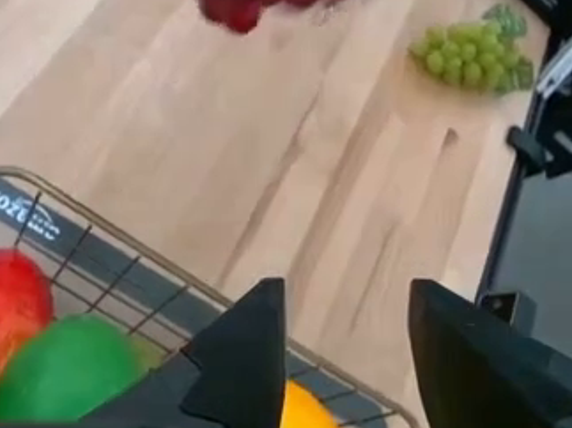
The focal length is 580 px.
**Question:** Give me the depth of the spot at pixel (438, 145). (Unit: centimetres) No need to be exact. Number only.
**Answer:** 58

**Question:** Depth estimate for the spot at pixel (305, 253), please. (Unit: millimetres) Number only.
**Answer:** 472

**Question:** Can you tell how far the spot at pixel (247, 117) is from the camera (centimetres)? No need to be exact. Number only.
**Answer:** 48

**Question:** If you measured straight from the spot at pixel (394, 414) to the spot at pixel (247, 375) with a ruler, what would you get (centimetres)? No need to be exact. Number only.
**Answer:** 44

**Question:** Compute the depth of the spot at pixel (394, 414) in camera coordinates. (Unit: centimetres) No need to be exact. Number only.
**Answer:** 47

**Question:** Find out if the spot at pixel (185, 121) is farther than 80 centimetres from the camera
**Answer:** Nope.

